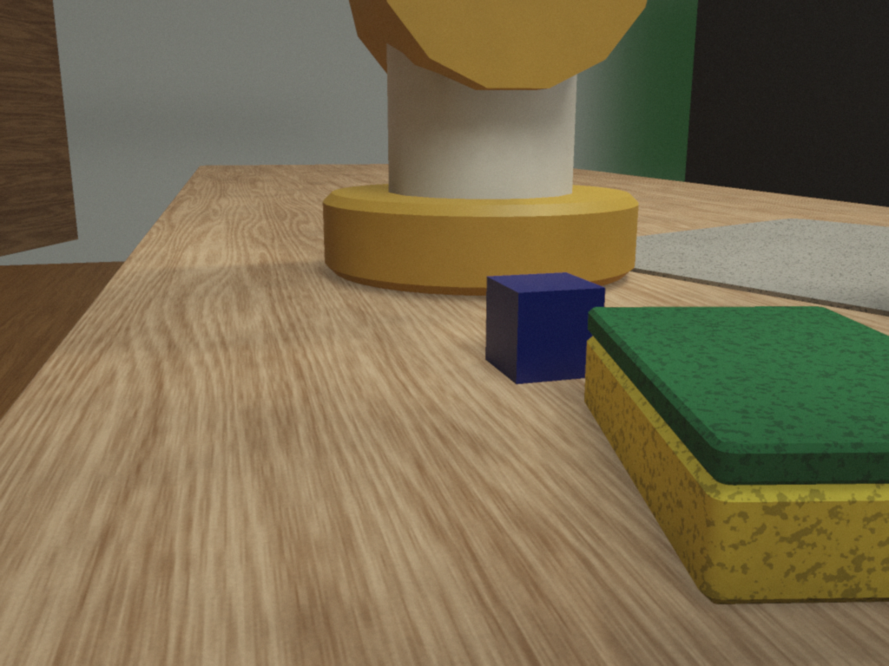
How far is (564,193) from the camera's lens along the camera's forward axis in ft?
1.166

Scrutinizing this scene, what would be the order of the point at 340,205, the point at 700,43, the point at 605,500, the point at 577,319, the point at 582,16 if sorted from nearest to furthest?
the point at 605,500 < the point at 577,319 < the point at 582,16 < the point at 340,205 < the point at 700,43

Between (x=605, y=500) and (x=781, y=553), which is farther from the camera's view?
(x=605, y=500)

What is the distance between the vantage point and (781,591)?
0.373ft

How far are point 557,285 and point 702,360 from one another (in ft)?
0.244

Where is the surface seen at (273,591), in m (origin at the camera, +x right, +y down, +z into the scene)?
(-0.025, 0.038, 0.119)

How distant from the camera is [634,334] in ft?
0.548

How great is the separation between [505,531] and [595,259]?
0.204 m

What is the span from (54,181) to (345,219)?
5.217 meters

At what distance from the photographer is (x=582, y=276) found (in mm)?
323

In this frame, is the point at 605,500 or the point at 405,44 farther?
the point at 405,44

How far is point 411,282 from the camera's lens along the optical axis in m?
0.319

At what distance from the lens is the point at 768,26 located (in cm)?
136.4

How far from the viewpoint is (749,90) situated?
1.424 m

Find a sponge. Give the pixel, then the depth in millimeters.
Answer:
[753, 443], 109 millimeters

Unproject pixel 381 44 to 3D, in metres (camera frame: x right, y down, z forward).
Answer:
(-0.028, -0.128, 0.363)

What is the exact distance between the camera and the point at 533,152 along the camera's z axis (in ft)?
1.098

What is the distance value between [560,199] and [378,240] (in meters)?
0.077
